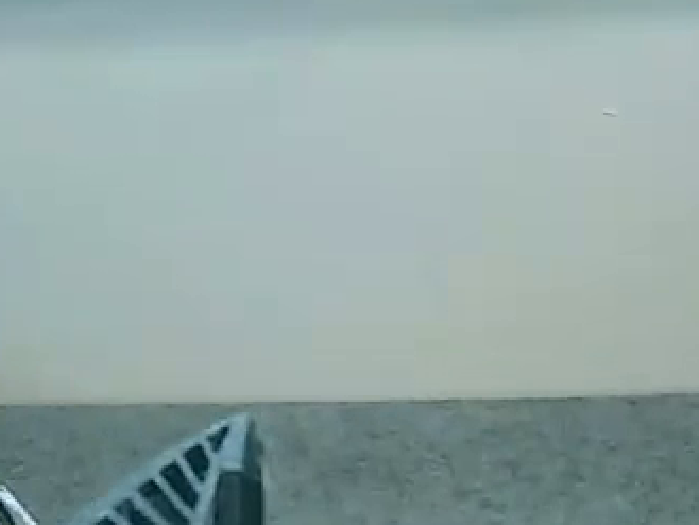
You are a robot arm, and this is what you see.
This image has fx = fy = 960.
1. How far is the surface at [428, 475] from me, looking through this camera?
18.3 inches.
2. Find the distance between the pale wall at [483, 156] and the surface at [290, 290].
The distance is about 5.0 inches.
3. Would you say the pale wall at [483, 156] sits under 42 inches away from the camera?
yes
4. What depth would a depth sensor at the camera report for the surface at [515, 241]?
Somewhere near 19.8 inches.
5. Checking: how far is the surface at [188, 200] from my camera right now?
It's roughly 19.7 inches from the lens.
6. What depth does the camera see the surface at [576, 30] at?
Its depth is about 18.2 inches.
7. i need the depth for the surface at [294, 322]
Depth: 20.7 inches.
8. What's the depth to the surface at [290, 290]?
Maybe 20.4 inches.
